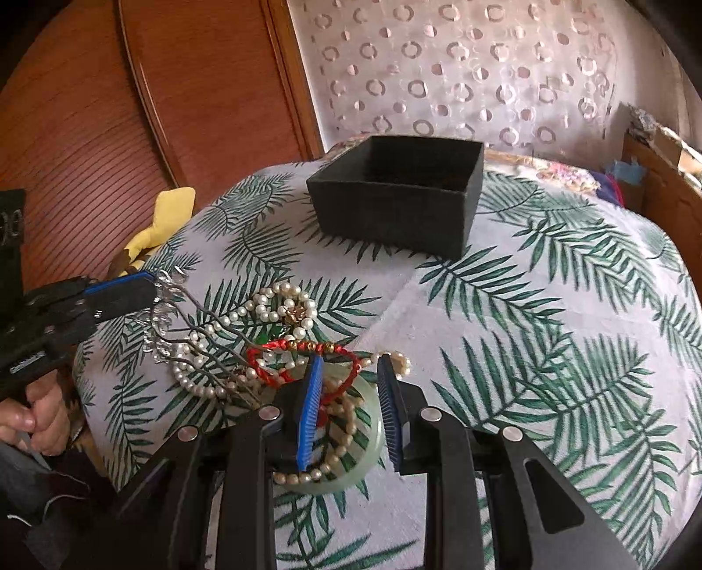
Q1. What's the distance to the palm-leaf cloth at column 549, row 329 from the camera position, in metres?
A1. 0.135 metres

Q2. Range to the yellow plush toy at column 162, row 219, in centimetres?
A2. 52.2 centimetres

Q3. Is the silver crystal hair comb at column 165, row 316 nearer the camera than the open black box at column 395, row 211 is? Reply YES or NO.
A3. YES

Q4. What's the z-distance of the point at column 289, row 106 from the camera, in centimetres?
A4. 107.9 centimetres

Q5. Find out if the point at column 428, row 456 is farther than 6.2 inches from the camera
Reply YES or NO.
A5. NO

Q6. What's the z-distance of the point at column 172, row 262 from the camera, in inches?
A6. 11.6 inches

